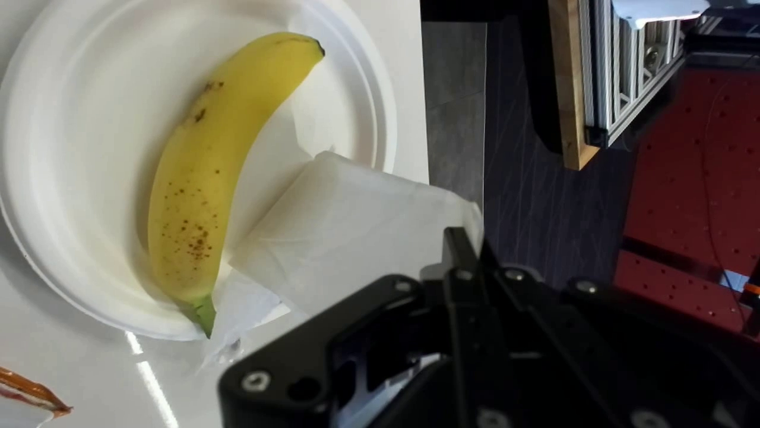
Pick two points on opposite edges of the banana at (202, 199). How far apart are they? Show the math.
Actual size ≈ 15.4 cm
Edge pixels: (165, 292), (271, 34)
Size in the image = √((271 − 165)² + (292 − 34)²) = 279 px
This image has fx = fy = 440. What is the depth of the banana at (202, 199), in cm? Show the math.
Distance = focal length × actual size / size in the image = 440 × 15.4 / 279 = 24.3 cm
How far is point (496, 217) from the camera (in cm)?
204.6
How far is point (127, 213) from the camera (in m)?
0.237
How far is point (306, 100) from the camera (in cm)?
28.2
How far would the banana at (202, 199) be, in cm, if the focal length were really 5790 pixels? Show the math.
Distance = focal length × actual size / size in the image = 5790 × 15.4 / 279 = 319.6 cm
